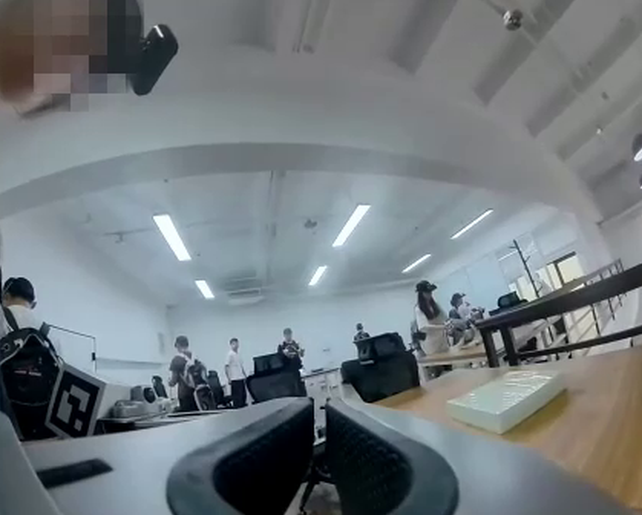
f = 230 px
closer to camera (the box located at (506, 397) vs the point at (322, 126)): The box located at (506, 397).
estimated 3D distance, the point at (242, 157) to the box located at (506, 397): 5.3 feet.
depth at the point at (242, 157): 4.2 feet.
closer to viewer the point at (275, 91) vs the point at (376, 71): The point at (275, 91).
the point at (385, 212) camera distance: 16.4 feet.
